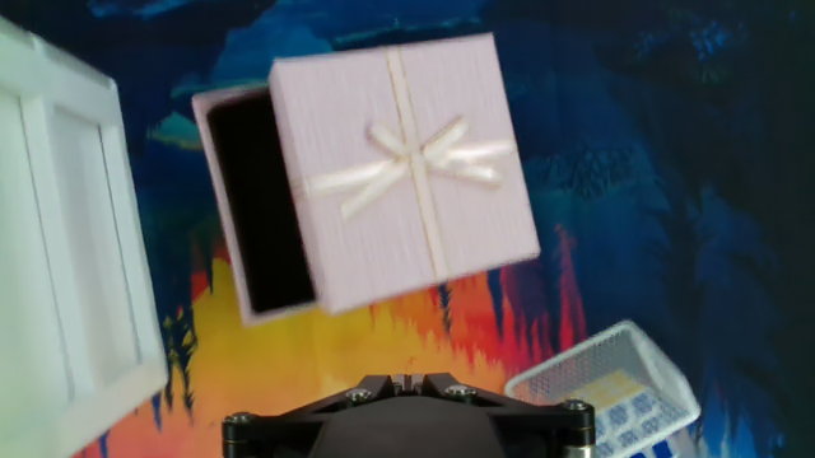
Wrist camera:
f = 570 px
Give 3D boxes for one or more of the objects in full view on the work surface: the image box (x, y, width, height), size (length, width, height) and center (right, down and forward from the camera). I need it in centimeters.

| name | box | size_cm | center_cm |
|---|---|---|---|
| pink gift box | [270, 34, 270, 279] | [15.3, 14.9, 9.9] | [0.1, -4.0, 39.6] |

